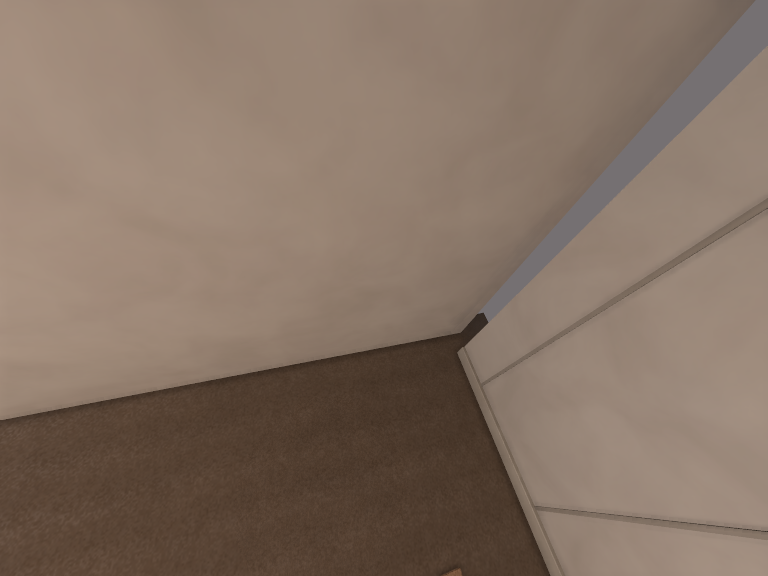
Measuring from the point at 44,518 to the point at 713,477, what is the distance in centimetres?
231.2

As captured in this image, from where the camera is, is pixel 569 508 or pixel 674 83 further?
pixel 569 508

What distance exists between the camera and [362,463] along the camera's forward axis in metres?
1.423

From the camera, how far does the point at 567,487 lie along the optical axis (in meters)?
1.165

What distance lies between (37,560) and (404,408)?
1.582 metres

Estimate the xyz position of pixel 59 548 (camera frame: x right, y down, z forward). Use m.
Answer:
(-1.274, 1.022, 1.097)

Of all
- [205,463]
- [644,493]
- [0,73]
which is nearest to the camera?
[0,73]

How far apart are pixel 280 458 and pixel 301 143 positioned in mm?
1427

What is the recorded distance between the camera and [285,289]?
1030 mm

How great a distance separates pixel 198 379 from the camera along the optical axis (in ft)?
4.847

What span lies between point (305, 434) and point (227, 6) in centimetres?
158.3

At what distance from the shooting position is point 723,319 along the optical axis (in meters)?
0.669

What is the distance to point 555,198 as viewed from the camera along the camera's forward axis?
100.0cm

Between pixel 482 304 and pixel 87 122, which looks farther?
pixel 482 304

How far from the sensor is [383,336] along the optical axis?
1.651m

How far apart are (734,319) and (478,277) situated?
31.22 inches

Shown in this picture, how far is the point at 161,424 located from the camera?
1.377 metres

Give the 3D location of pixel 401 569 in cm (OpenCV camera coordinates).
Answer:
(7.7, 123.3, 122.4)

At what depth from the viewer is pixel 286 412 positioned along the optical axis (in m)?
1.498

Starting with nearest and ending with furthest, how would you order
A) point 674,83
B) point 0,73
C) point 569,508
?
point 0,73, point 674,83, point 569,508

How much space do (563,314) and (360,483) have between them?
1217 mm

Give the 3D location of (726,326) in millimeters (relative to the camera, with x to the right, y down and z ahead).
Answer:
(816, 92, 666)
